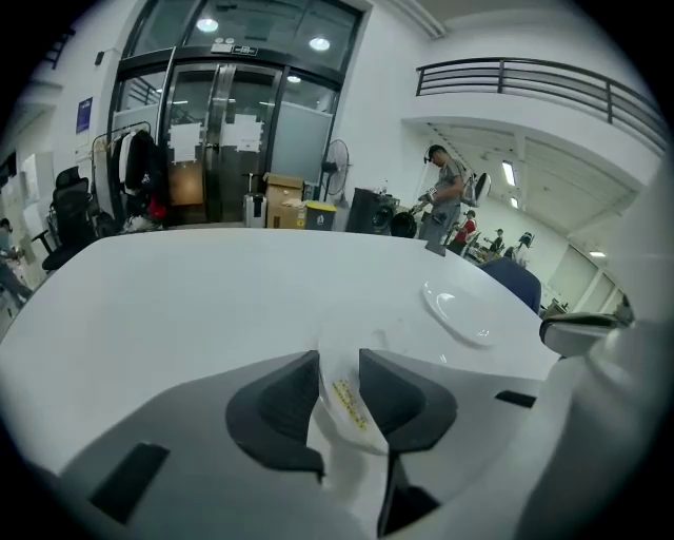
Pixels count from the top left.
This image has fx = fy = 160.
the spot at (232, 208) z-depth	219.2 cm.
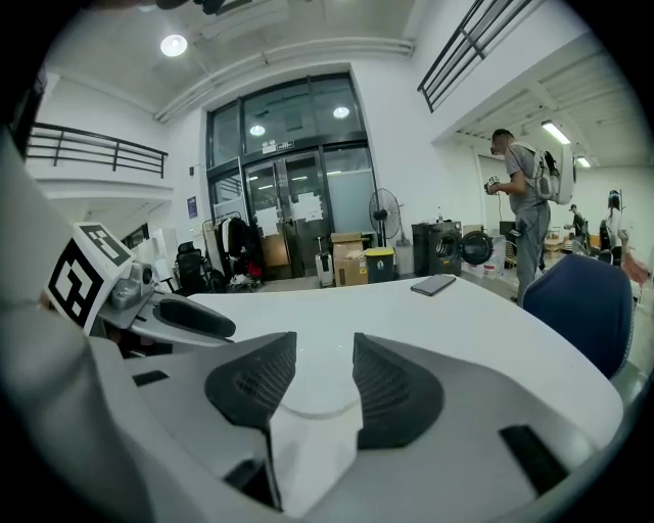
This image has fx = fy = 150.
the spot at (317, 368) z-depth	22.6 cm.
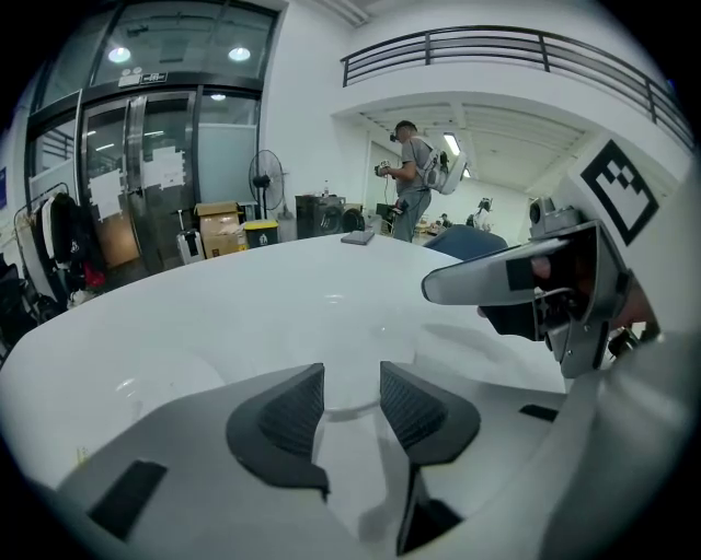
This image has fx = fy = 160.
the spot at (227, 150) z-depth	164.6 cm.
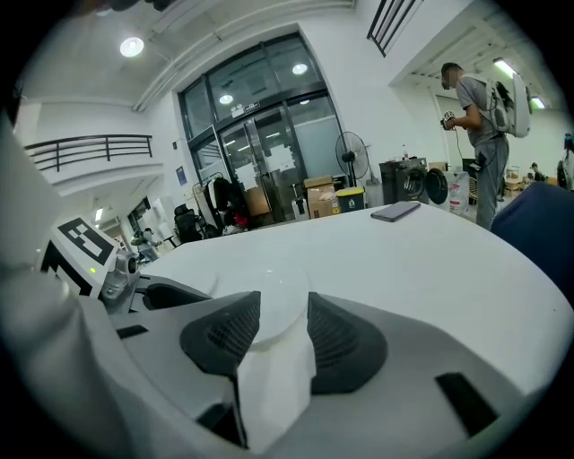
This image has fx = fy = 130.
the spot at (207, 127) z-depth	269.1 cm.
